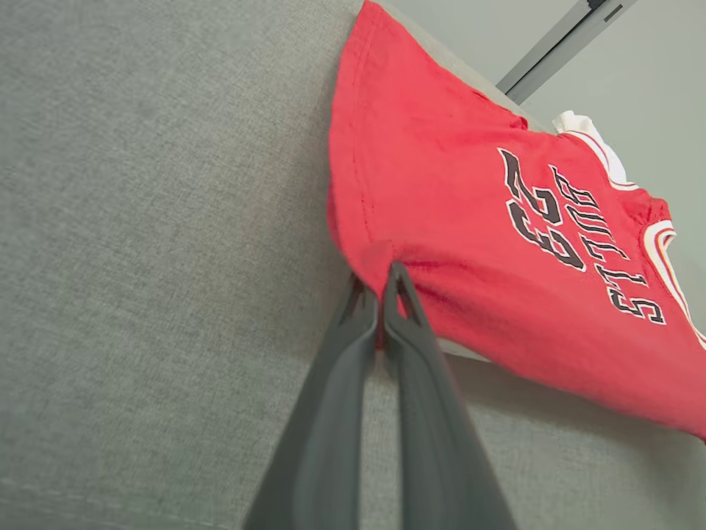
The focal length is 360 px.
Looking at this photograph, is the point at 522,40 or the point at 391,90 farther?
the point at 522,40

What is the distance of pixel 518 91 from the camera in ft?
2.458

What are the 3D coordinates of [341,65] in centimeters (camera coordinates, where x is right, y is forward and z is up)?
(-0.7, 23.1, 13.1)

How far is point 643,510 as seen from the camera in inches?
9.45

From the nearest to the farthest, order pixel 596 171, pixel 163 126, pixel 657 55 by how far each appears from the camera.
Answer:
pixel 163 126, pixel 596 171, pixel 657 55

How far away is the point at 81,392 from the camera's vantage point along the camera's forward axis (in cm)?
12.8

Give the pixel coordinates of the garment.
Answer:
(456, 220)

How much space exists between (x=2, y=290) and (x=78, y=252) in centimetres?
2.6

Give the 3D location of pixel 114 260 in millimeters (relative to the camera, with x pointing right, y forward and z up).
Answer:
(-93, 142, 2)

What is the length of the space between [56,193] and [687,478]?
0.460 meters

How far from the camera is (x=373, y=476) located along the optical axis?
16.6 cm

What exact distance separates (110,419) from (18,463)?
1.18 inches

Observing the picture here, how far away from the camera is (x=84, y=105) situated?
6.13 inches

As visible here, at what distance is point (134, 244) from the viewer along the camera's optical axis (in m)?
0.147

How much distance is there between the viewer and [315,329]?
169mm

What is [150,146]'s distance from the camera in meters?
0.163

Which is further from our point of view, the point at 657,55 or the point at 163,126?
the point at 657,55

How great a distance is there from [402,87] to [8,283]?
0.811 ft
